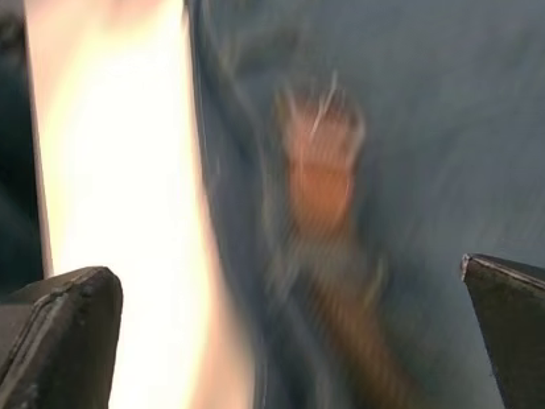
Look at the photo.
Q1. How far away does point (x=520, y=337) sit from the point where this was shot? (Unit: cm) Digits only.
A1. 8.1

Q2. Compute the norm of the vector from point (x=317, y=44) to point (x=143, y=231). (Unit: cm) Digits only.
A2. 14.2

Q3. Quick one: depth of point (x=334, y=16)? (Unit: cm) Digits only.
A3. 30.6

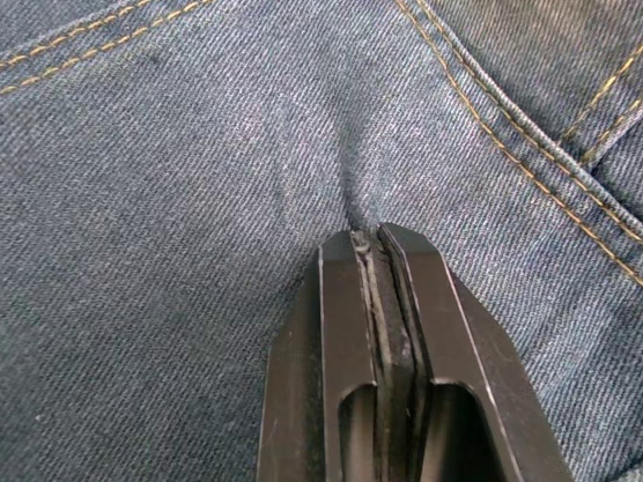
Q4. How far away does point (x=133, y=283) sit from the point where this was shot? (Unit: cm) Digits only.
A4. 8.9

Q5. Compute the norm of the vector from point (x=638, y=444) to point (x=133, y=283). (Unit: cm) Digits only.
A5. 10.0

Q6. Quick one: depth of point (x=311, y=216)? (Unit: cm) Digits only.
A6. 9.3

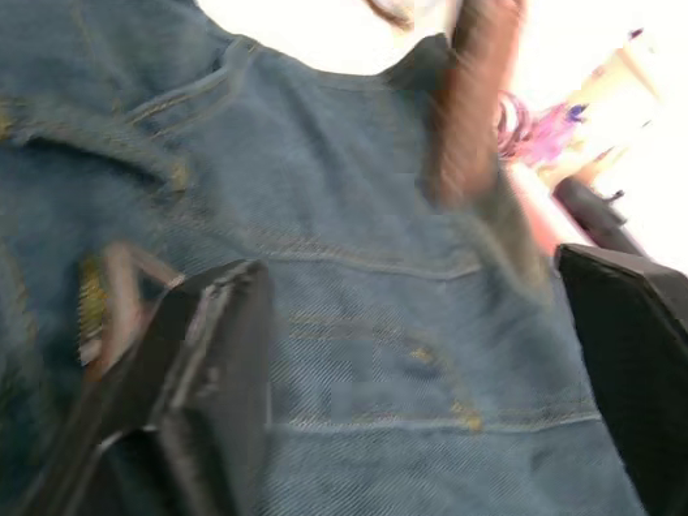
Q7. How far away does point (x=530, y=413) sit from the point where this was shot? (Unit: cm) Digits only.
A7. 22.1

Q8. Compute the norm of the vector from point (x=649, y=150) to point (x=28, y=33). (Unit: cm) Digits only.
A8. 56.7

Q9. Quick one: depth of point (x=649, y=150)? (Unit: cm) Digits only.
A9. 53.3

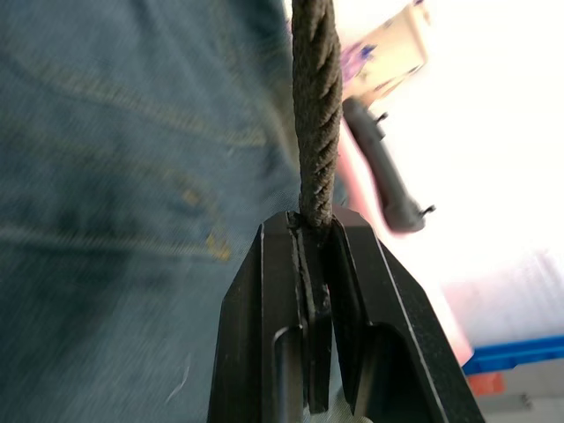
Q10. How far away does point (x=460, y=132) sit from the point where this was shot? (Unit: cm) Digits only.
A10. 49.7

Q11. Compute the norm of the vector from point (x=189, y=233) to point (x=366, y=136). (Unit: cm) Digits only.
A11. 35.4

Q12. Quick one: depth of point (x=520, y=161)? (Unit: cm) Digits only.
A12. 46.1

